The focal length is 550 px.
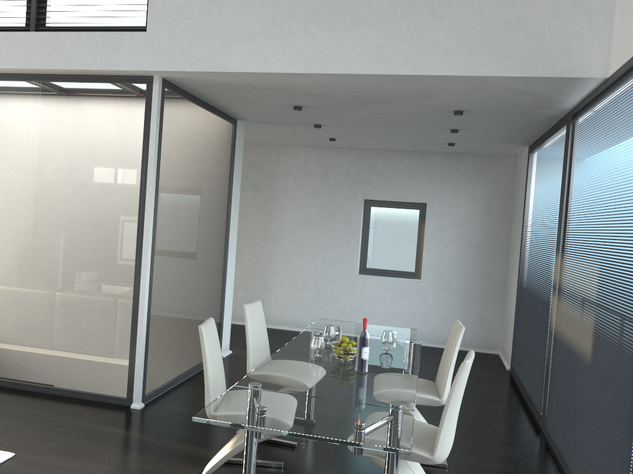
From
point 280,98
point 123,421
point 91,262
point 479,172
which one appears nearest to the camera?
point 123,421

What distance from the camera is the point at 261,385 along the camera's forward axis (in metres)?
2.90

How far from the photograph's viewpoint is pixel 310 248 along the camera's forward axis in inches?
315

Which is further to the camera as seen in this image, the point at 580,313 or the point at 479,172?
the point at 479,172

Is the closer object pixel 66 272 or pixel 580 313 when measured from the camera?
pixel 580 313

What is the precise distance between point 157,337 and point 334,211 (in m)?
3.79

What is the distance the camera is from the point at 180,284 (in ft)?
16.6

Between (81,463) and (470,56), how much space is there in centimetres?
369

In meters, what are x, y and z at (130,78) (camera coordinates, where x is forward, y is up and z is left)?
(4.45, 1.29, 1.51)

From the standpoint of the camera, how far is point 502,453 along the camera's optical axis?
4.08 m

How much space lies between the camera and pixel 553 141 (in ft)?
16.8

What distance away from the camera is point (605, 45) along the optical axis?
3582 millimetres

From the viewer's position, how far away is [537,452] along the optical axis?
163 inches

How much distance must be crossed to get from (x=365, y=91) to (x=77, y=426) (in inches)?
132

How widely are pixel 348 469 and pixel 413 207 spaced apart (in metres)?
4.84

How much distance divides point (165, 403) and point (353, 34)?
332cm

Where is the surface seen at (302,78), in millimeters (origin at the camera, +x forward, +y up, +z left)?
(4144, 1203, 105)

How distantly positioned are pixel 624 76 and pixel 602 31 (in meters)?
0.44

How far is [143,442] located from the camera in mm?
3823

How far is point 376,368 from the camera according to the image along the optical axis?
3.42 meters

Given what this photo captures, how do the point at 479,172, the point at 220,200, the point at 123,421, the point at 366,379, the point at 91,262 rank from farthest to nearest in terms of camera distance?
the point at 479,172, the point at 220,200, the point at 91,262, the point at 123,421, the point at 366,379

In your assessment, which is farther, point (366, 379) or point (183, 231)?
point (183, 231)

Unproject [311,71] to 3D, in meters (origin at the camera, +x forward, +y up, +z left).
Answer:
(3.99, 1.20, 0.03)
